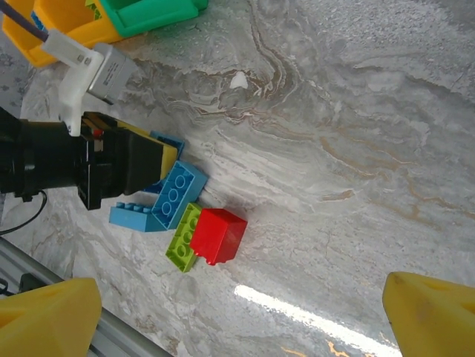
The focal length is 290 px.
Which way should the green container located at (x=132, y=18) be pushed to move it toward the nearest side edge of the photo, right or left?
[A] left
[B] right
[A]
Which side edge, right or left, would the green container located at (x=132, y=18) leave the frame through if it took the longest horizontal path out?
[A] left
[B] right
[B]
